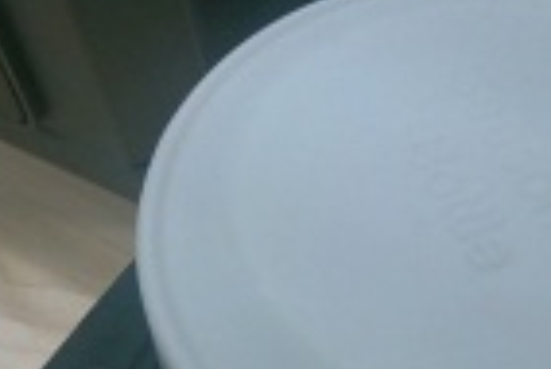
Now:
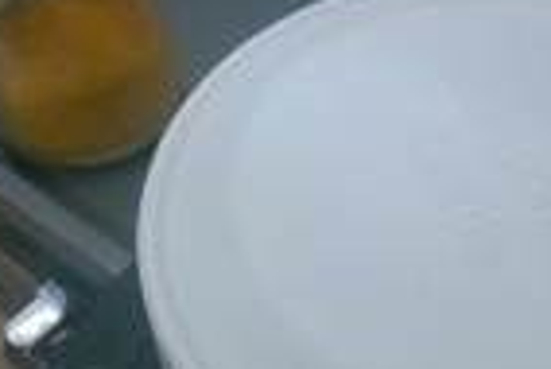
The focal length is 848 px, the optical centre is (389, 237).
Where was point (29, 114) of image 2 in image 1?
out of view
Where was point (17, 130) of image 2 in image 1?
out of view
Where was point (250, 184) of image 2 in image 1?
moved
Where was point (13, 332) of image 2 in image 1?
out of view
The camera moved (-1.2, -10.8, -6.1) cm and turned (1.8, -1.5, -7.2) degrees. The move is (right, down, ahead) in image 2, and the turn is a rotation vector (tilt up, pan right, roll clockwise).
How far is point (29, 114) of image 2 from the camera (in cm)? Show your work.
In image 1: out of view, so can't triangulate
Estimated depth ≈ 25.5 cm
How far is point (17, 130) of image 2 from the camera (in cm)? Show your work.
In image 1: out of view, so can't triangulate
Estimated depth ≈ 26.2 cm
